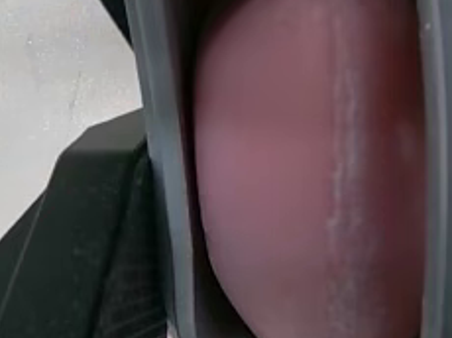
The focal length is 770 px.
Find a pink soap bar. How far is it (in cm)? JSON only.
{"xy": [309, 109], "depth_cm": 6.0}
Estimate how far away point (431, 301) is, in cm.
6.1
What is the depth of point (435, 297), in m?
0.06
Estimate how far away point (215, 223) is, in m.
0.07
